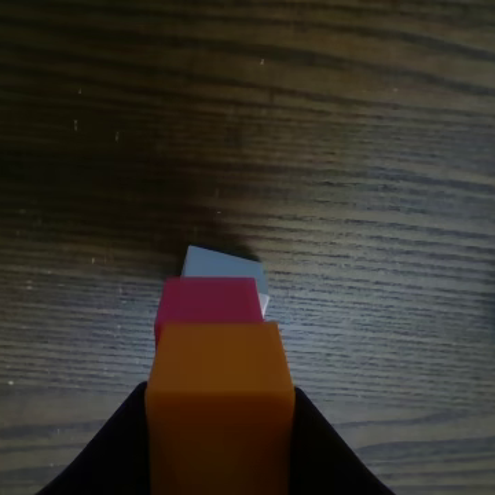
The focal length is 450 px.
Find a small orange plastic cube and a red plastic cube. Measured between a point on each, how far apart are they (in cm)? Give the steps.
Small orange plastic cube: at (217, 385), depth ≈ 8.0 cm
Red plastic cube: at (206, 299), depth ≈ 11.4 cm
Difference across the image ≈ 1.2 cm
Depth difference = 11.4 - 8.0 = 3.4 cm
Straight-line distance = √(difference across the image² + depth difference²) = √(1.2² + 3.4²) = 3.6 cm
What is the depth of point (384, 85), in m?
0.14
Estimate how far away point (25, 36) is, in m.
0.13
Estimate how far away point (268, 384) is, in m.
0.08
